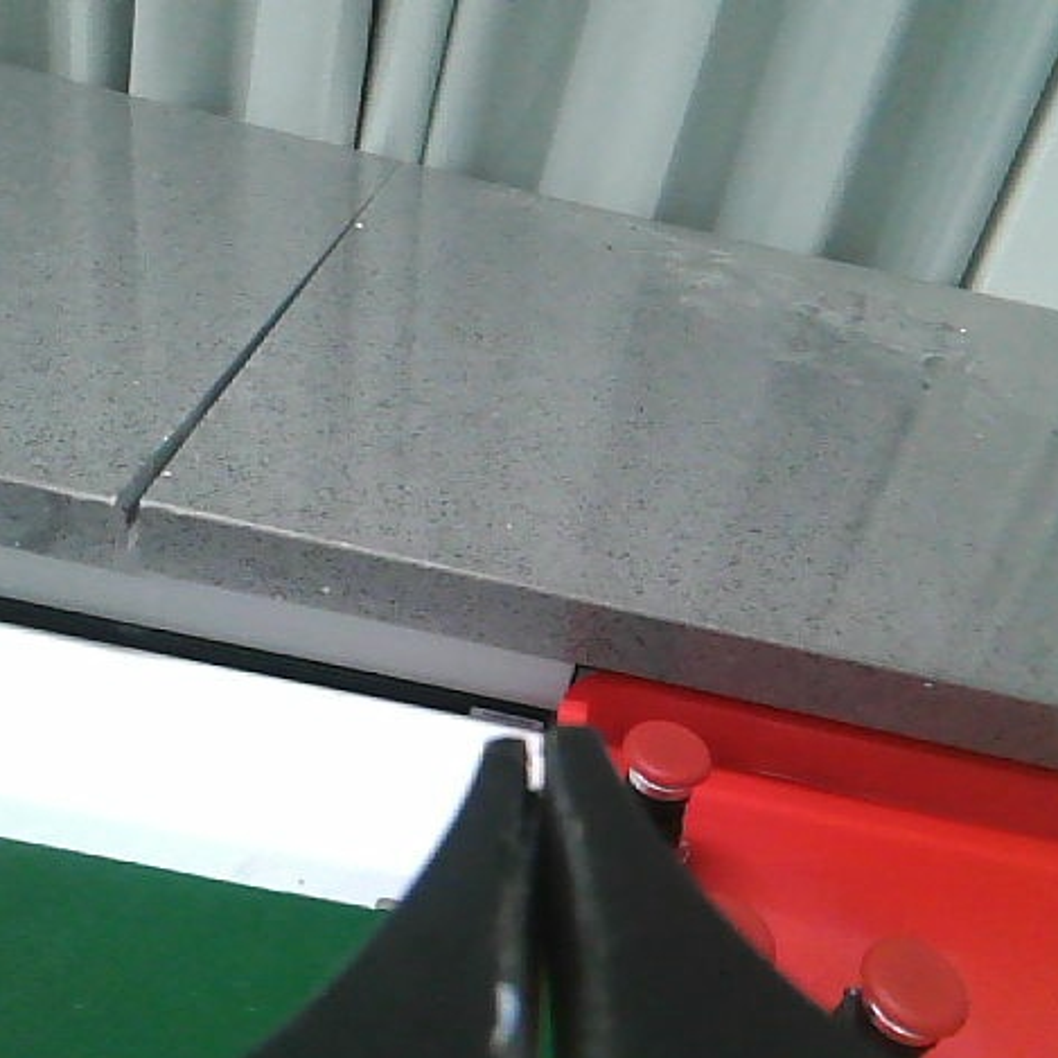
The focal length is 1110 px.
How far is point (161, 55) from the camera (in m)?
1.044
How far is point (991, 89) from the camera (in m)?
1.018
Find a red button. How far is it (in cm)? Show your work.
Position in the image: (917, 998)
Endpoints: (867, 1006), (959, 975)
Apparent size = √((959 − 867)² + (1006 − 975)²) = 97 px
Physical size ≈ 3.6 cm
Distance = focal length × physical size ÷ apparent size = 1110 × 3.6 ÷ 97 = 41.2 cm
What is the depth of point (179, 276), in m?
0.736
